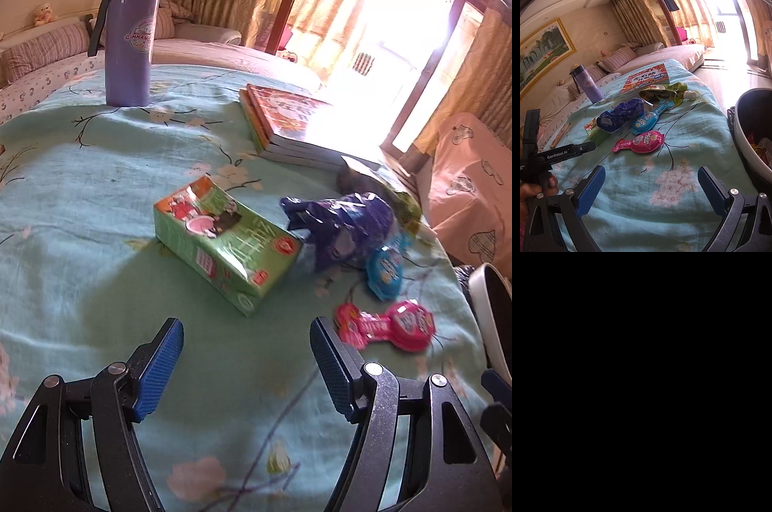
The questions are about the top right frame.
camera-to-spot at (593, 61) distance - 2134 mm
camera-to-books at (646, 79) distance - 380 mm
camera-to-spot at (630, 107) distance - 250 mm
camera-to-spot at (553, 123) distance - 1431 mm
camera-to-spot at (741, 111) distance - 157 mm
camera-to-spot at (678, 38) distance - 1861 mm
